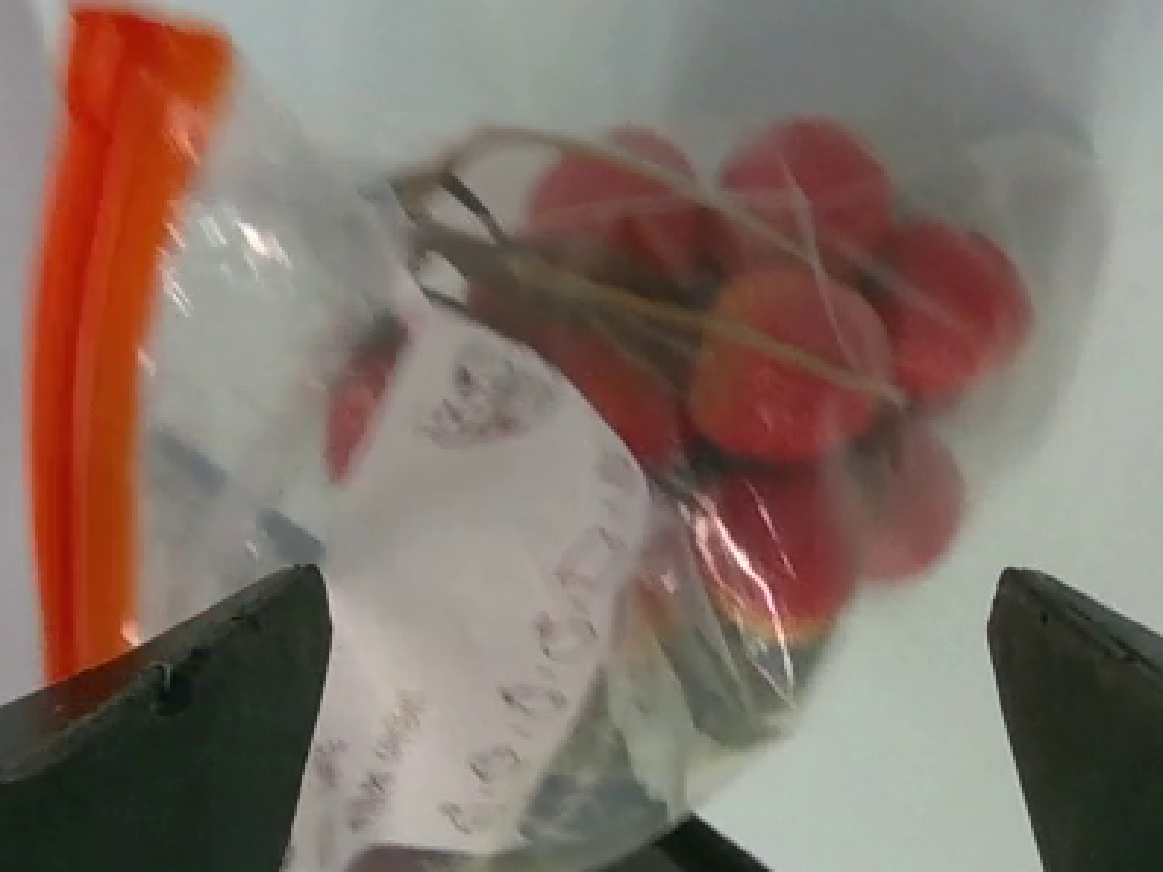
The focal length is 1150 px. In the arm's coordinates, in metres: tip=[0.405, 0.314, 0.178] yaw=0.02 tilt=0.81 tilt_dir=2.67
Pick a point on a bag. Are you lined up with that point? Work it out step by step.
Bag: pixel (553, 306)
Where the gripper would land if lowered vertically: (1152, 258)
Offset right in the image ≈ -0.066 m
Offset up in the image ≈ 0.006 m (measured parallel to the ground, though from here the point appears below the landing spot)
Image right, in the arm's axes = (cos(yaw), sin(yaw)) = (cos(0.02), sin(0.02)) = (1.000, 0.020)
Image up, in the arm's axes = (-sin(yaw), cos(yaw)) = (-0.020, 1.000)
Move = offset right × image right + offset up × image up = -0.066 × (1.000, 0.020) + 0.006 × (-0.020, 1.000) = (-0.066, 0.005) m
Goal = tip + move = (0.405, 0.314) + (-0.066, 0.005) = (0.339, 0.319) m
Length of the move = √((-0.066)² + 0.005²) = 0.066 m
Lined up (within 0.02 m)? 0.066 ≥ 0.02, so no
